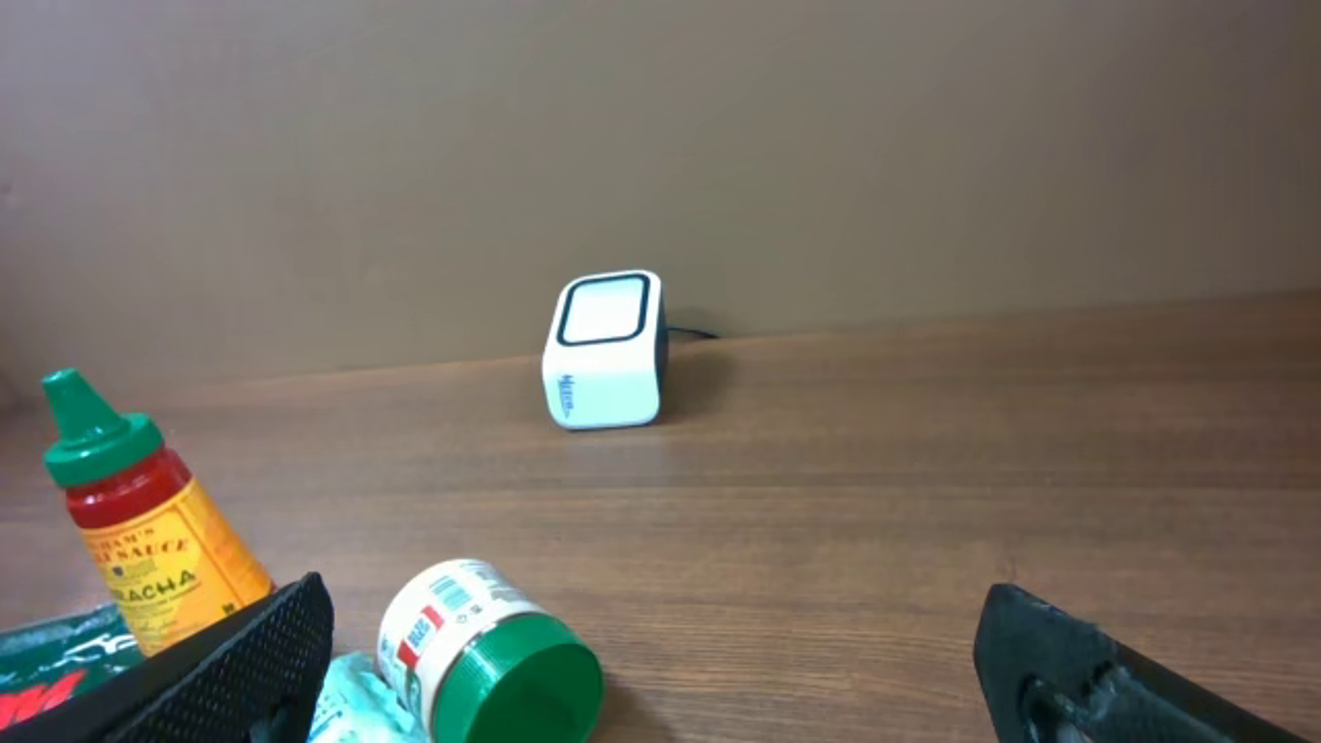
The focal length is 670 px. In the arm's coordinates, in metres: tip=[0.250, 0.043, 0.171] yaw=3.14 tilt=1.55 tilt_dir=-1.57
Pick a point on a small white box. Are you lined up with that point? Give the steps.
Small white box: pixel (607, 341)
Where the gripper would land if lowered straight down: below the picture
Gap right in the picture ≈ -0.059 m
Gap up in the picture ≈ 0.399 m
Picture right, in the arm's axes = (cos(yaw), sin(yaw)) = (cos(3.14), sin(3.14)) = (-1.000, 0.002)
Picture up, in the arm's axes = (-sin(yaw), cos(yaw)) = (-0.002, -1.000)
Move = gap right * picture right + gap up * picture up = -0.059 * (-1.000, 0.002) + 0.399 * (-0.002, -1.000) = (0.058, -0.399) m
New position = tip + move = (0.250, 0.043) + (0.058, -0.399) = (0.308, -0.356) m
Length of the move = sqrt(0.058^2 + (-0.399)^2) = 0.403 m
Lined up (within 0.02 m)? 0.403 >= 0.02, so no
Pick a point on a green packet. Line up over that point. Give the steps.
Green packet: pixel (67, 653)
Where the gripper would land if lowered straight down: below the picture
Gap right in the picture ≈ -0.355 m
Gap up in the picture ≈ 0.187 m
Picture right, in the arm's axes = (cos(yaw), sin(yaw)) = (cos(3.14), sin(3.14)) = (-1.000, 0.002)
Picture up, in the arm's axes = (-sin(yaw), cos(yaw)) = (-0.002, -1.000)
Move = gap right * picture right + gap up * picture up = -0.355 * (-1.000, 0.002) + 0.187 * (-0.002, -1.000) = (0.355, -0.188) m
New position = tip + move = (0.250, 0.043) + (0.355, -0.188) = (0.605, -0.145) m
Length of the move = sqrt(0.355^2 + (-0.188)^2) = 0.402 m
Lined up to begin with (within 0.02 m)? 0.402 >= 0.02, so no
